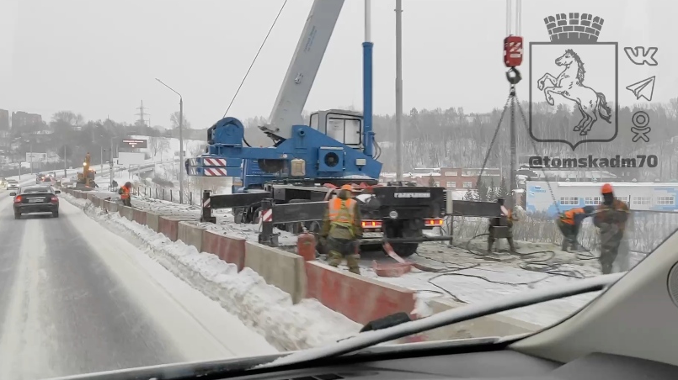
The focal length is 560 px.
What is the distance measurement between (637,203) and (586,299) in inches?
224

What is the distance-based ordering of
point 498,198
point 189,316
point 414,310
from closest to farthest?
point 414,310, point 189,316, point 498,198

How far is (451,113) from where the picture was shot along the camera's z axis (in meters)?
11.8

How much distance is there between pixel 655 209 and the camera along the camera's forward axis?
6.49 meters

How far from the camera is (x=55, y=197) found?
26.9m

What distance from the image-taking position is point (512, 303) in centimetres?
277

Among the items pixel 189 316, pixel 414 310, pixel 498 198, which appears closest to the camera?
pixel 414 310

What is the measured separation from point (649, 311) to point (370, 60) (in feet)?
47.4

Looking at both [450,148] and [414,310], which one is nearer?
[414,310]

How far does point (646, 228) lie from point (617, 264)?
1.64 meters

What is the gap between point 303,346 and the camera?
17.4 ft

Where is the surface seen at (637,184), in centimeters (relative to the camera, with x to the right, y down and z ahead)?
(378, -7, 706)

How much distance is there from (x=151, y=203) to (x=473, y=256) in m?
30.3

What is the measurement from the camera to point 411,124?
58.4 feet

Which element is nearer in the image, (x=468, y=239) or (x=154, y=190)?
(x=468, y=239)

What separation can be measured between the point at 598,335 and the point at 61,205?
40732 mm

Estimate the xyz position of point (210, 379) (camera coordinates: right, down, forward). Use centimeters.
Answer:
(-56, 83, 244)

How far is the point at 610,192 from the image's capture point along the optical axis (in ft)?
29.5

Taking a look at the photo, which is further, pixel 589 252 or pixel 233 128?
pixel 233 128

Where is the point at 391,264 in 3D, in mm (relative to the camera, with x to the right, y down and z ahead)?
(1070, 1528, 11444)

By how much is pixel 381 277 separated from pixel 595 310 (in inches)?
304

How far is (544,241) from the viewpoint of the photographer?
13.7 metres

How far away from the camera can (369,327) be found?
274cm
